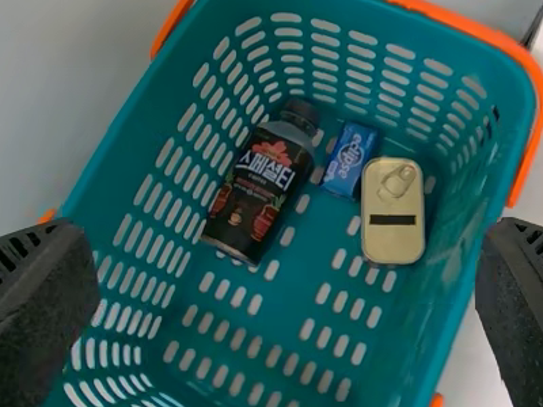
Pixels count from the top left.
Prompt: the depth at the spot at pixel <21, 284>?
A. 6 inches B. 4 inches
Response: B

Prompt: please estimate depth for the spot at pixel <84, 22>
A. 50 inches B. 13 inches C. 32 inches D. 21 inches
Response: D

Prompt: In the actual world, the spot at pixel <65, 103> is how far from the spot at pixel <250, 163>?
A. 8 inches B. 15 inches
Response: A

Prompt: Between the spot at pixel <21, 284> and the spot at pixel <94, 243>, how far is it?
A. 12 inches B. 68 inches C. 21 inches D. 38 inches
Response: A

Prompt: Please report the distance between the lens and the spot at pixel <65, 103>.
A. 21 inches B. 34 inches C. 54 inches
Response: A

